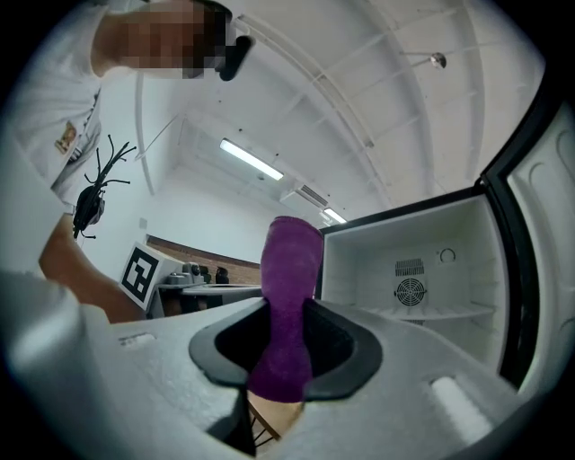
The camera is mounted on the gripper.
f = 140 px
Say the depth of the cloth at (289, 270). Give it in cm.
The camera is 10.2 centimeters from the cloth at (289, 270).

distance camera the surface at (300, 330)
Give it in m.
Approximately 0.094 meters.

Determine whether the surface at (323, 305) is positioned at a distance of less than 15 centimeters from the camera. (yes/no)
yes

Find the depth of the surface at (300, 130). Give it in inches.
87.2 inches or so.

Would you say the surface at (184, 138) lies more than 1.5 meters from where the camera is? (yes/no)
yes

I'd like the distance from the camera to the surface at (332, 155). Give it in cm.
Its depth is about 262.1 centimeters.

